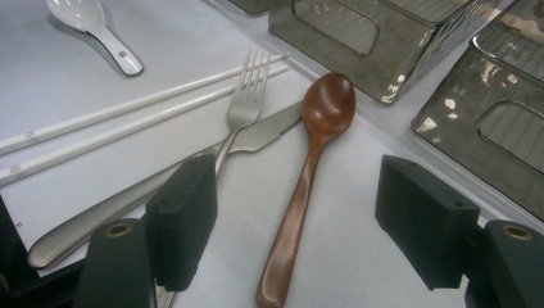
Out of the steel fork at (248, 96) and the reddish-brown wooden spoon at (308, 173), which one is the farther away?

The farther one is the steel fork.

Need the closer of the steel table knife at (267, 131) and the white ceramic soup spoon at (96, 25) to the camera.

Closer: the steel table knife

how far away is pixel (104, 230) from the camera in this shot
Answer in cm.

6.5 cm, roughly.

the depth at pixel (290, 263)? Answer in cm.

15.3 cm.

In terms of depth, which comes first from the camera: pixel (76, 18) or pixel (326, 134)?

I'd say pixel (326, 134).

